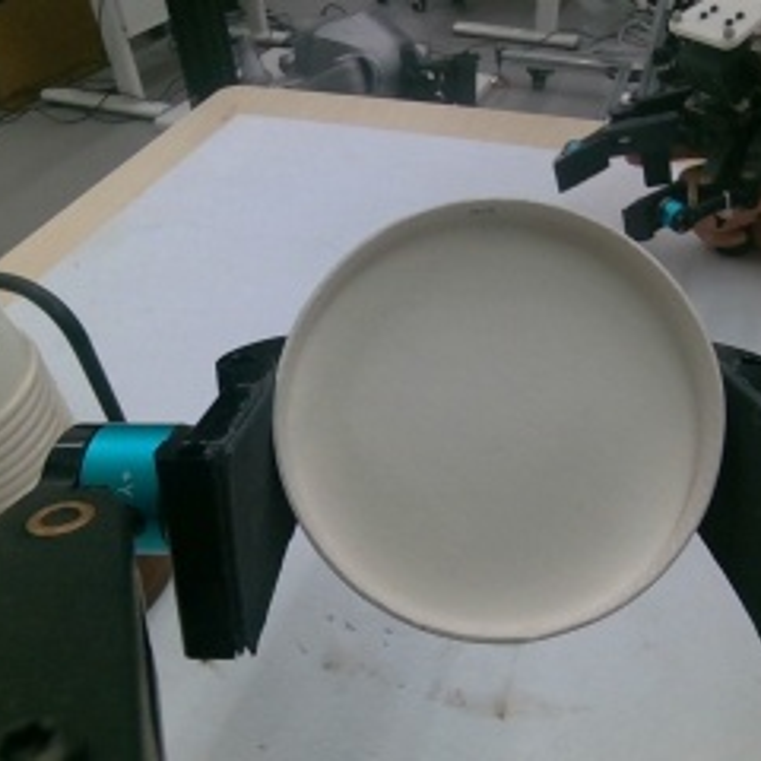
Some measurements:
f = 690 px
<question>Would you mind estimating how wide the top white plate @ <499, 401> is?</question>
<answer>5.7 centimetres wide.</answer>
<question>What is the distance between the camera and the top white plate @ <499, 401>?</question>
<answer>About 9.2 centimetres from the camera.</answer>
